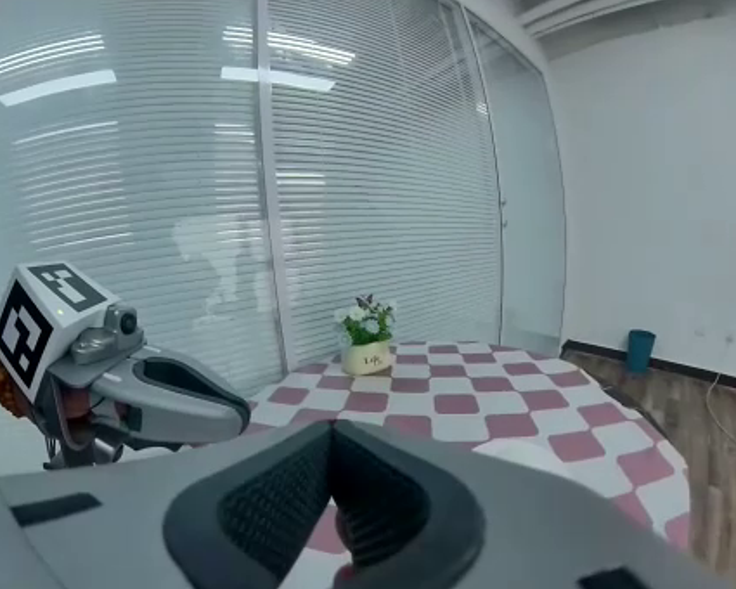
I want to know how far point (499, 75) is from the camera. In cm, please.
119.7 cm.
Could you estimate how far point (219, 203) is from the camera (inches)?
22.1 in.
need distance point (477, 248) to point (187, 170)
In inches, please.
43.5 in.
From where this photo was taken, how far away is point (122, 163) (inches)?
16.4 in.
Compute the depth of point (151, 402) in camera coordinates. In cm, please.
11.7 cm.
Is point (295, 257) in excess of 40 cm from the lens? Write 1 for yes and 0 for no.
1
